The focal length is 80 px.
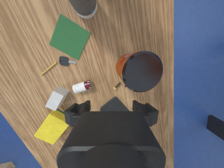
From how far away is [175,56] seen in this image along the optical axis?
110.1 cm

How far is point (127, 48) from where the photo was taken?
0.772 ft

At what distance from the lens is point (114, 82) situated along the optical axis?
26.2 centimetres

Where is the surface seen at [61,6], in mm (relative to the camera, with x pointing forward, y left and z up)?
(198, 118, 182)

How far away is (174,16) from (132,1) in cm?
116.1

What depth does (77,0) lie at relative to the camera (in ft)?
0.47

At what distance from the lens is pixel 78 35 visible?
8.50 inches

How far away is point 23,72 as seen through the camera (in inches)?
9.25

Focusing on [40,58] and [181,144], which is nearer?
[40,58]

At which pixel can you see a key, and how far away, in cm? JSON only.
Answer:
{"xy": [65, 60], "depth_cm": 23.1}

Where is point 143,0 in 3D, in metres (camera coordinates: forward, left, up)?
(0.205, -0.077, 0.204)

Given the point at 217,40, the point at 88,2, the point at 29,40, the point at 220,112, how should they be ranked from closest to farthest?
the point at 88,2, the point at 29,40, the point at 217,40, the point at 220,112

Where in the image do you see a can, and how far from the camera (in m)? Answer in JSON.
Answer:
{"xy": [140, 70], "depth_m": 0.144}

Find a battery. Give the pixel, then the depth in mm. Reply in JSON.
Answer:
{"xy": [82, 86], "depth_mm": 232}

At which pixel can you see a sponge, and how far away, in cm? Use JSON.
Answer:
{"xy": [52, 127], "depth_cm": 25.5}

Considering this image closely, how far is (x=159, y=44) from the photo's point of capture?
0.782 feet

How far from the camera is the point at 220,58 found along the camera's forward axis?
45.22 inches

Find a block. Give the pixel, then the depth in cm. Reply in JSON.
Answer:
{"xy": [57, 98], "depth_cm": 22.4}

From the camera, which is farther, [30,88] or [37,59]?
[30,88]

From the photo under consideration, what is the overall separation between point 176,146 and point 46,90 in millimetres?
2290

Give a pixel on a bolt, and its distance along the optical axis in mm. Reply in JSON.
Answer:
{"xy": [116, 86], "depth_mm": 257}

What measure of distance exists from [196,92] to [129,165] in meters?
1.78

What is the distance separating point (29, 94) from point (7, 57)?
0.355ft
